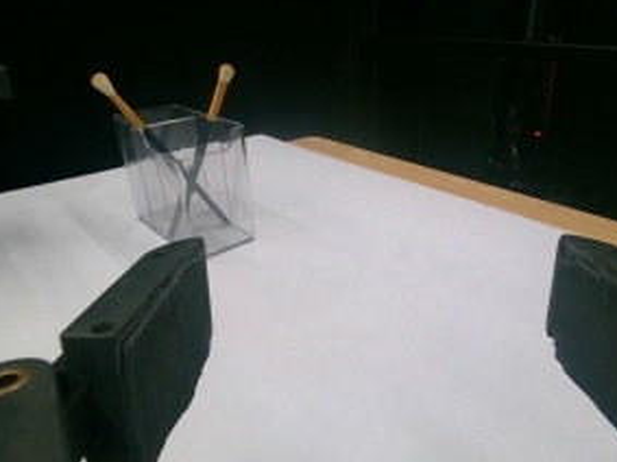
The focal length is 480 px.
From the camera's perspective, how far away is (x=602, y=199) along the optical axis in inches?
61.65

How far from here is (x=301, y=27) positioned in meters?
1.499

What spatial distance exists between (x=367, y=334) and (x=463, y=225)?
182mm

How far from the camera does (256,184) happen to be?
552 millimetres

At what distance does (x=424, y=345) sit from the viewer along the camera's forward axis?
28.4cm

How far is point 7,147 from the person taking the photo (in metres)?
1.085

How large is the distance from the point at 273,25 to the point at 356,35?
0.271 m

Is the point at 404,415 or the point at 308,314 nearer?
the point at 404,415

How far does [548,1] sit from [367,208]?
1.855m

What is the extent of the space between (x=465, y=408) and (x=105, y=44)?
1190 mm

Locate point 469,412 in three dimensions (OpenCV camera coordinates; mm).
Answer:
(82, 93, 234)

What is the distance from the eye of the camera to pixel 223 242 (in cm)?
40.8

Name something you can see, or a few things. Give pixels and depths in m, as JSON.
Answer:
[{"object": "holder", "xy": [206, 188], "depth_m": 0.380}]

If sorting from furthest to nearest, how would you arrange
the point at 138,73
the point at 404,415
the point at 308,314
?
the point at 138,73
the point at 308,314
the point at 404,415

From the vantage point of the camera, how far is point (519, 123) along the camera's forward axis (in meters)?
1.922

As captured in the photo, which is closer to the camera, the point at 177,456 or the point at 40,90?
the point at 177,456

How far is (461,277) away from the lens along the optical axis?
0.350 m

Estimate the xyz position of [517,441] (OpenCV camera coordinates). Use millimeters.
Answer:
(99, 100, 216)
